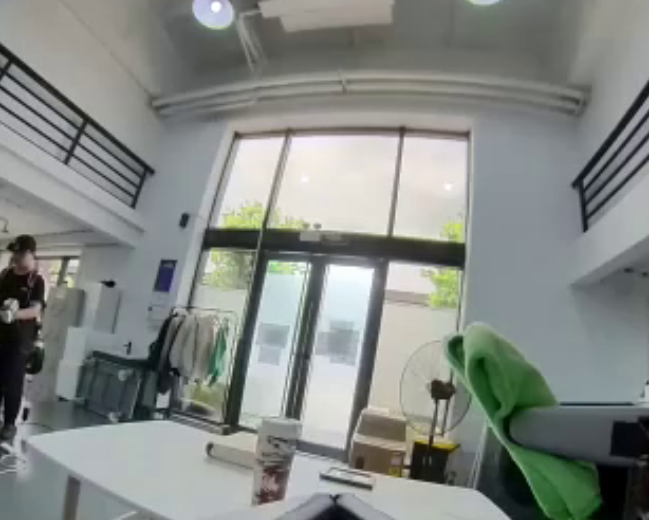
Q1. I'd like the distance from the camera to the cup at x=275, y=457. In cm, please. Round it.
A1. The camera is 51 cm from the cup at x=275, y=457.

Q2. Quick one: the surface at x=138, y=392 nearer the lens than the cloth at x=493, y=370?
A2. No.

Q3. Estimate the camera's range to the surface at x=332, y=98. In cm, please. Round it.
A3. Maybe 460 cm.

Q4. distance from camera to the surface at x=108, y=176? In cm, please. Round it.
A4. Maybe 415 cm.

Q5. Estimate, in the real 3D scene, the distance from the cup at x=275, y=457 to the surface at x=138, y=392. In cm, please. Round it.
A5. That's roughly 353 cm.

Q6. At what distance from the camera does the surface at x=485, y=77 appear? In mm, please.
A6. About 3782 mm from the camera.

